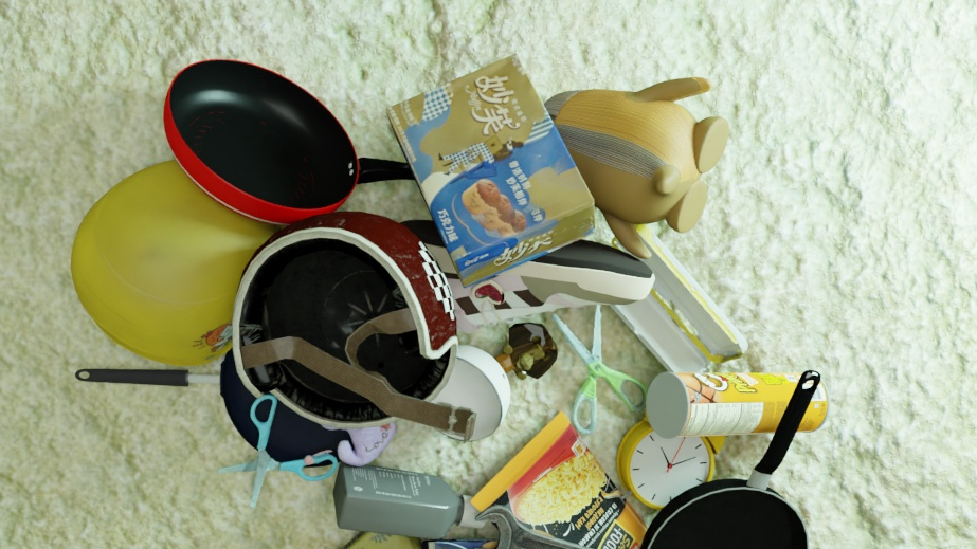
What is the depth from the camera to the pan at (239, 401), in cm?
110.7
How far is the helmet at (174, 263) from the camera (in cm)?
101.9
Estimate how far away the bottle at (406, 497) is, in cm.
111.4
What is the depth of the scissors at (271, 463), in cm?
110.4
